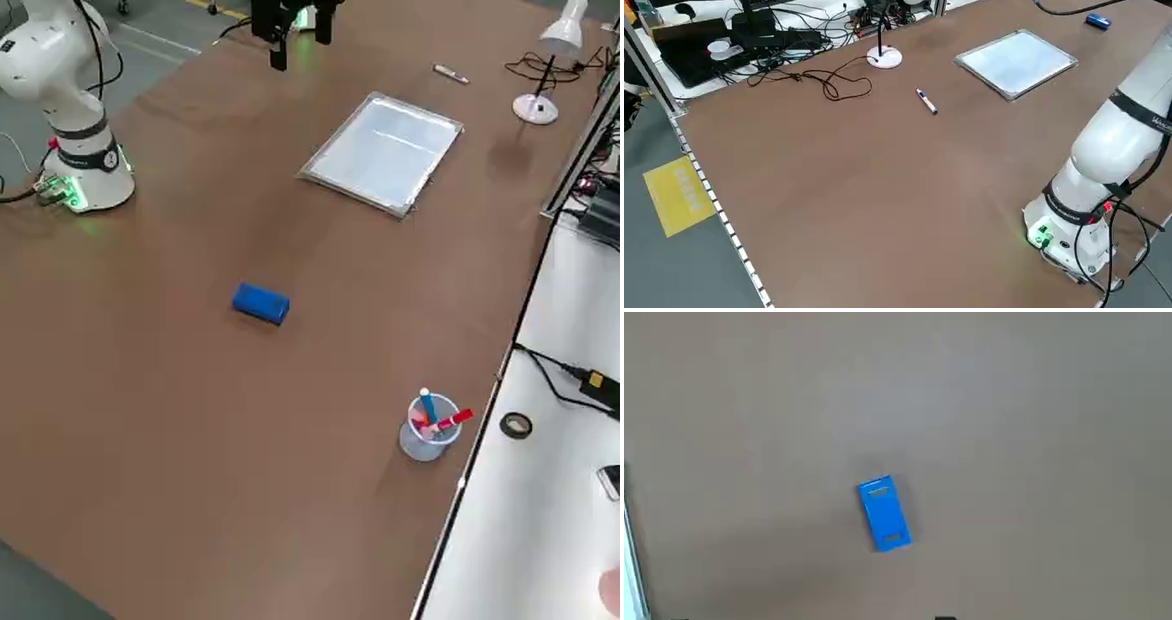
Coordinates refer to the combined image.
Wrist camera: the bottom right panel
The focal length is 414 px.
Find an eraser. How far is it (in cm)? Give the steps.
Location: (883, 513)
Edges: (873, 480), (894, 549)
Span in the image = √((894 - 873)² + (549 - 480)²) = 72 px
Physical span ≈ 11.0 cm
Distance from the camera = focal length × physical span / span in the image = 414 × 11.0 / 72 = 63.2 cm
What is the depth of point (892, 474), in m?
0.649
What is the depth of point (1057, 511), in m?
0.649
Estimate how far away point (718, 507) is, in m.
0.657
